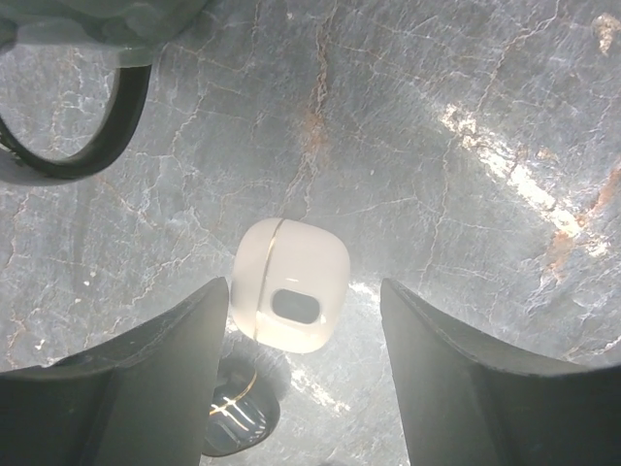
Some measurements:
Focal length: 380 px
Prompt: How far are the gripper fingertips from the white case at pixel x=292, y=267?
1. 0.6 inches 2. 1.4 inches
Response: 1

